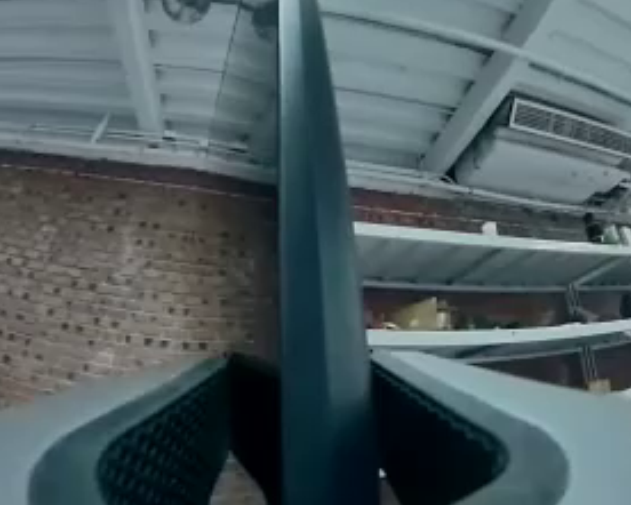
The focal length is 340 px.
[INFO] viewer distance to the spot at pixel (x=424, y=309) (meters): 1.47
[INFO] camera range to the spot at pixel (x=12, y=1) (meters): 1.17
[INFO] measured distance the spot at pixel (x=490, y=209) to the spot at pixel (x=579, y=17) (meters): 1.42
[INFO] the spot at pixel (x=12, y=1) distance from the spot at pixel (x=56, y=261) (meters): 1.53
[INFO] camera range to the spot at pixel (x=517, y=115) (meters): 1.74
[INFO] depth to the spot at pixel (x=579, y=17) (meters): 1.35
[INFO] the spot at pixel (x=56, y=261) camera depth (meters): 1.63
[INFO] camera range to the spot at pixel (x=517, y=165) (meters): 2.08
